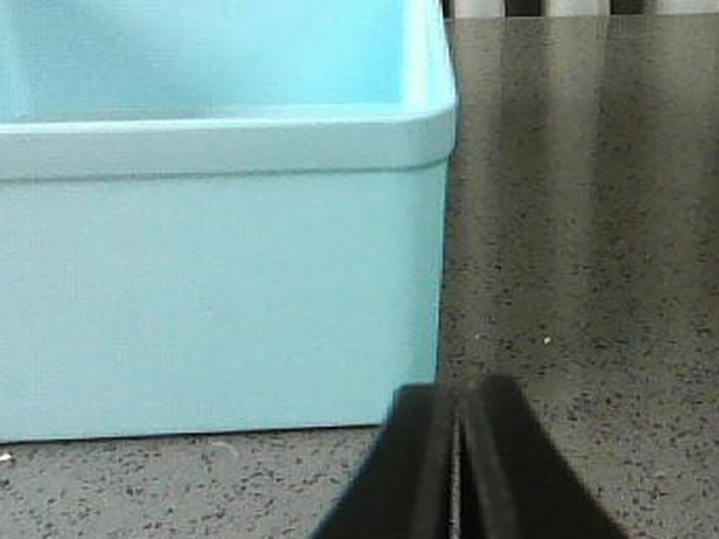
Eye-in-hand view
[request] Relative to my fingertips, how far to the side is the blue box near (129,165)?
[1] right 3.3 inches
[2] left 3.3 inches
[reply] 2
[request] gripper pushed 9 inches where it points... still short of the blue box near (129,165)?
[1] Yes
[2] No
[reply] 2
